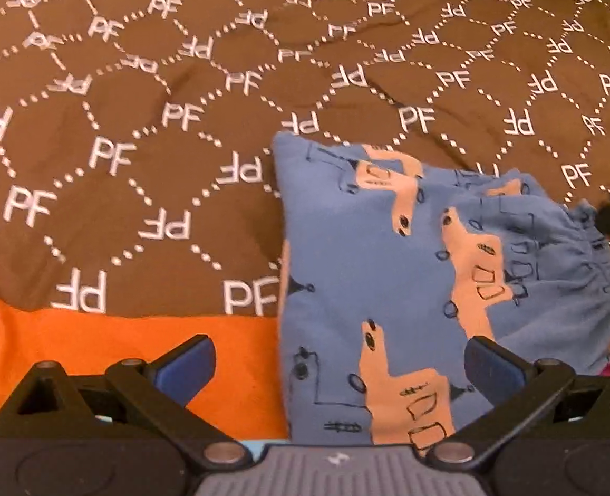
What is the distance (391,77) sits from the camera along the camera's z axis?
0.328m

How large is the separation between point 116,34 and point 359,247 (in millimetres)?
317

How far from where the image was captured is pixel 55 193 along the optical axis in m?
0.221

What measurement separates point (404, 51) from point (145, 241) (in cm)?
32.0

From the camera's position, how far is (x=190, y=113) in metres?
0.301

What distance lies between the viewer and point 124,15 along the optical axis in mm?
318

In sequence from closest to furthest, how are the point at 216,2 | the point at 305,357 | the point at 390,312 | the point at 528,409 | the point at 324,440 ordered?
the point at 528,409
the point at 324,440
the point at 305,357
the point at 390,312
the point at 216,2

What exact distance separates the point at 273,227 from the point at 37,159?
175 mm

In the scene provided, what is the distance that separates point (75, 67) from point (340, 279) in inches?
10.84

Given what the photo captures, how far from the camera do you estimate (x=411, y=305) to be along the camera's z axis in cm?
20.5

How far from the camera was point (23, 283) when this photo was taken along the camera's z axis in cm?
18.8

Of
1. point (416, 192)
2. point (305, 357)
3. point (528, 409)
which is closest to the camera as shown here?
point (528, 409)

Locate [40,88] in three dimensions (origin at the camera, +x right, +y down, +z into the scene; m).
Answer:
(-0.205, -0.119, 0.231)

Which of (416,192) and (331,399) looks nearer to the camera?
(331,399)

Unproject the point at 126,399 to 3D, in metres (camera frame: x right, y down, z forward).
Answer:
(-0.041, 0.034, 0.078)

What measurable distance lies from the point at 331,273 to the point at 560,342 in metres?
0.128

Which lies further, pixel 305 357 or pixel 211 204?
pixel 211 204

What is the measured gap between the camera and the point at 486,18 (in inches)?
15.40

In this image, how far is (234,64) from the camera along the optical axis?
1.143 feet

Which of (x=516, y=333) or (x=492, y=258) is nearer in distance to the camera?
(x=516, y=333)

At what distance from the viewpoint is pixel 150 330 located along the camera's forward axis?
0.202m

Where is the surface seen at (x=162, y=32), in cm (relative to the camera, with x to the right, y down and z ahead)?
(-14.9, -21.6, 33.6)

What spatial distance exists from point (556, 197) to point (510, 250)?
0.127 m
